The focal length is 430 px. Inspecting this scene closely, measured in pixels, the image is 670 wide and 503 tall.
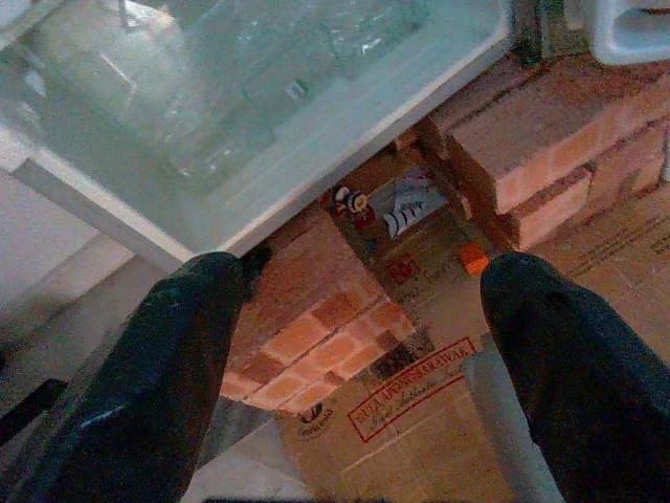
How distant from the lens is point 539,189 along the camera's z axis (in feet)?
1.415

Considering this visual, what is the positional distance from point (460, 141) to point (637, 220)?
0.255 m

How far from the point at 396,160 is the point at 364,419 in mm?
412

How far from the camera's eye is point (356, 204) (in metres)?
0.682

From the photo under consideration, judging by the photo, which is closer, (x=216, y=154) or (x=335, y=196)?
(x=216, y=154)

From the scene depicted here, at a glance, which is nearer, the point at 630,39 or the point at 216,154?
the point at 630,39

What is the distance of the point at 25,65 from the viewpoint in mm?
343

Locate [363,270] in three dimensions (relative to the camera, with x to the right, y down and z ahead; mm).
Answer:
(29, 19, 427)

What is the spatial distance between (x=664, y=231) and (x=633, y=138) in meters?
0.128

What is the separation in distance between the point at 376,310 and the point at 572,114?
0.278 m

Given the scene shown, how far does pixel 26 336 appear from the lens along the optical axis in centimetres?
94.0

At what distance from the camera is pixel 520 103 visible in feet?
1.421

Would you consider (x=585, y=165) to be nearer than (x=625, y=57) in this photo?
No

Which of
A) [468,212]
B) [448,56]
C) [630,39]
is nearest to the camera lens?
[630,39]

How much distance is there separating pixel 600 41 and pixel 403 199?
38.3 centimetres

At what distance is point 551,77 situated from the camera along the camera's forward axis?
436 mm

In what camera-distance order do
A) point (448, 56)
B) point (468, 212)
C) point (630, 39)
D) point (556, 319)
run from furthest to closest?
point (468, 212)
point (448, 56)
point (630, 39)
point (556, 319)

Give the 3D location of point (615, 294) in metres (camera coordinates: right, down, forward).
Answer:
(0.319, 0.049, 0.477)

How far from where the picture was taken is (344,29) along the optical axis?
0.446 m

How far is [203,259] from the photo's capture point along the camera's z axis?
9.4 cm

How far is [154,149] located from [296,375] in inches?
11.65

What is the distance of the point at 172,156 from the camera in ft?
1.523

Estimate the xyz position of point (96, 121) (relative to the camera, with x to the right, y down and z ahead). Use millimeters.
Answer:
(-228, -125, 405)
